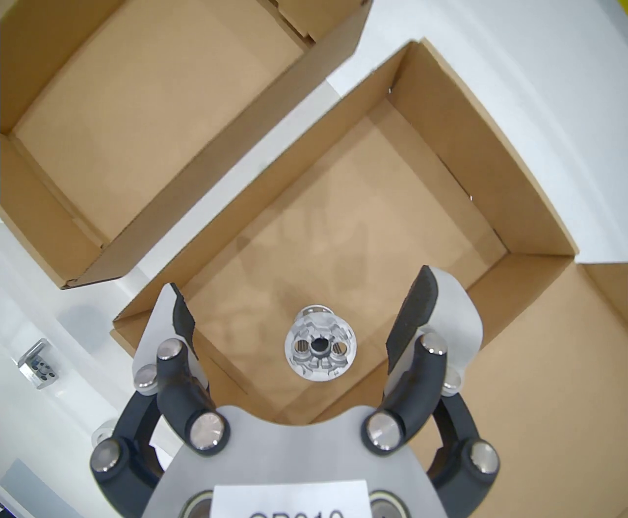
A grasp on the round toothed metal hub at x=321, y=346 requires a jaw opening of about 6 centimetres.
